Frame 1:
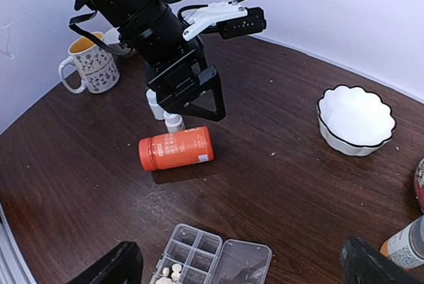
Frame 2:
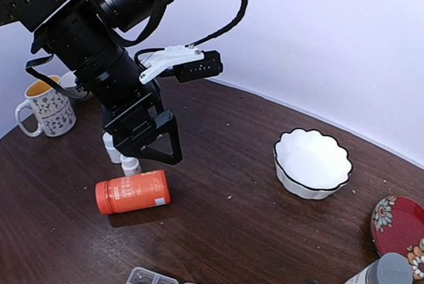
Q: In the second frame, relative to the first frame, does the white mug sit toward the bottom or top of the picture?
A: bottom
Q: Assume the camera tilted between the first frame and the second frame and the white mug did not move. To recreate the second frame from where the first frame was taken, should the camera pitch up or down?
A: up
